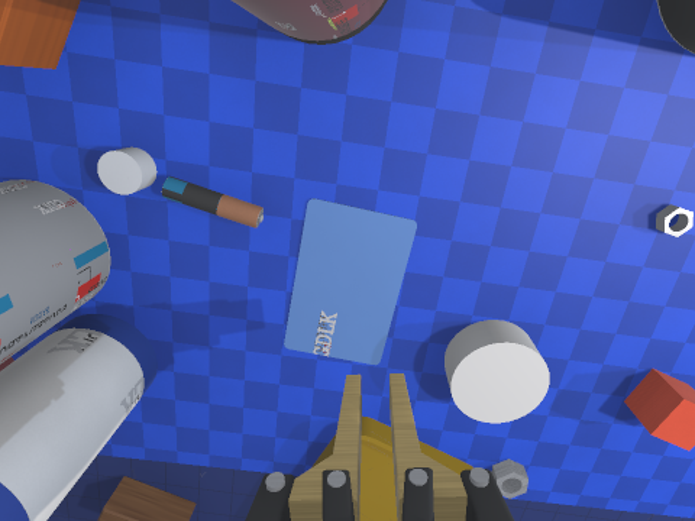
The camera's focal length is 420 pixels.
Let me know the depth of the bottle at x=31, y=426. Tell me briefly. Answer: The camera is 167 mm from the bottle at x=31, y=426.
Depth of the card at x=348, y=281 from the viewer? Tell me briefly. Answer: Roughly 216 mm.
What's the distance to the nut at x=507, y=472 from the camera position? Tell me briefly. Answer: Close to 248 mm.
How far off is the cap at x=495, y=372 from whoever took this picture? Tell me briefly. Answer: Roughly 206 mm from the viewpoint.
From where the camera sits, does the point at x=89, y=504 lie nearer than the point at x=382, y=133? Answer: Nope
